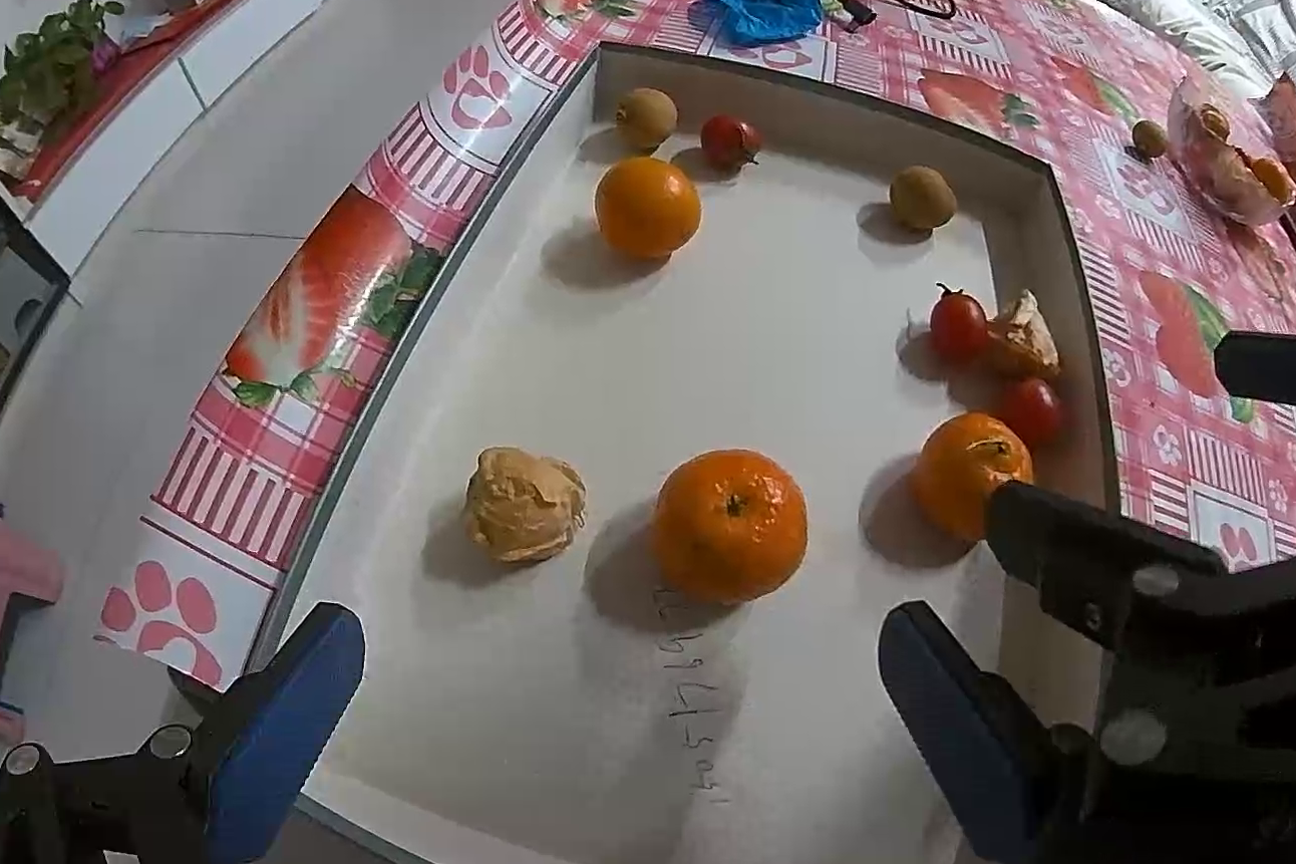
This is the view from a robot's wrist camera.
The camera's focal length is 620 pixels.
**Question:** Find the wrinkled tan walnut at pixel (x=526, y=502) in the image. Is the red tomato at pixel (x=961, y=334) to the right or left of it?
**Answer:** Right.

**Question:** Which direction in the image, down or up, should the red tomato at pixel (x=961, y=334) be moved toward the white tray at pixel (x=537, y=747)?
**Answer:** Down.

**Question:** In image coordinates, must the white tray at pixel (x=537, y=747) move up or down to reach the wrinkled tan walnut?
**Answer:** Up.

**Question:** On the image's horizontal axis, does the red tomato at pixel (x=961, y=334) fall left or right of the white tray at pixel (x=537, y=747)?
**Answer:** Right.

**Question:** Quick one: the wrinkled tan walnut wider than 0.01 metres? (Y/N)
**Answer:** Y.

